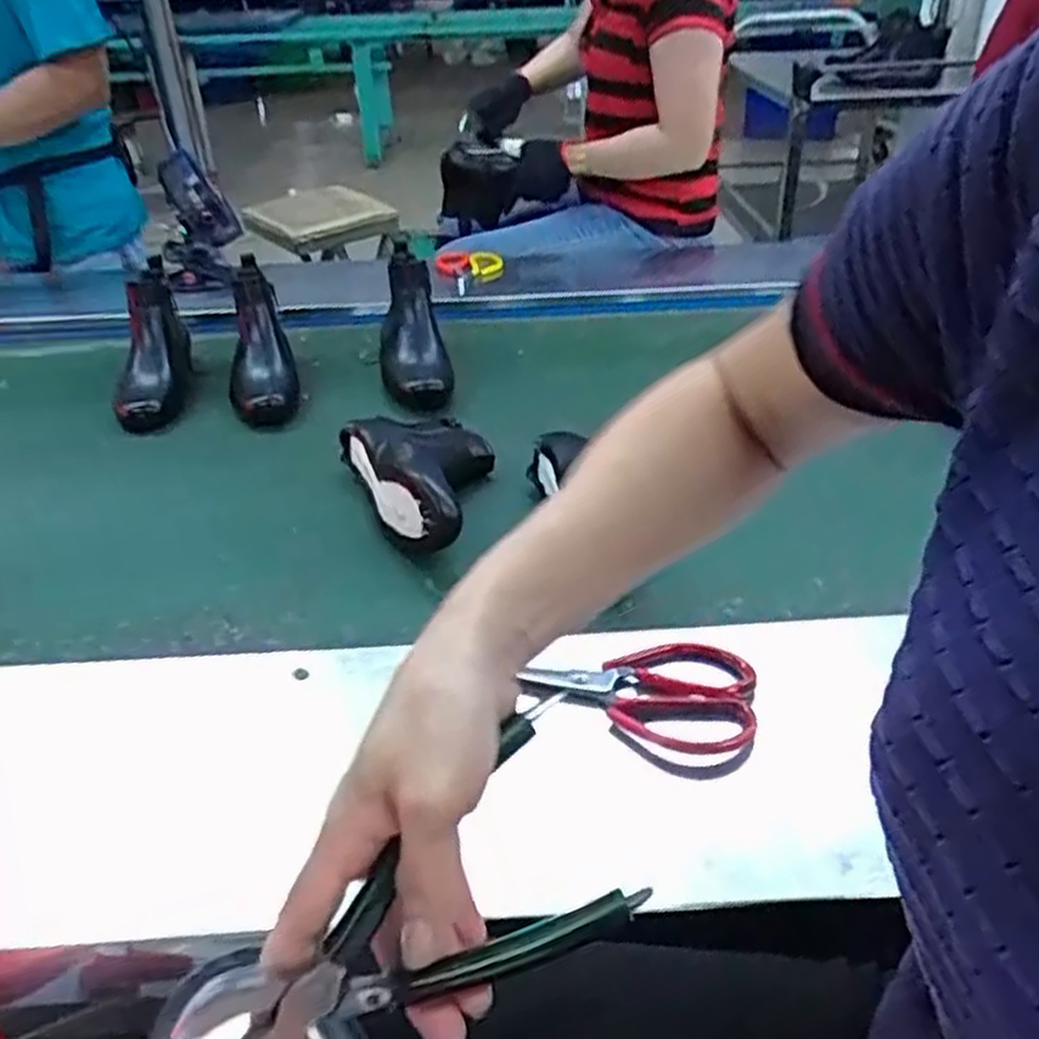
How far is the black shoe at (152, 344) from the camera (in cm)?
111.6
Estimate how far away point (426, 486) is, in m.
0.834
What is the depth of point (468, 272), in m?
1.426
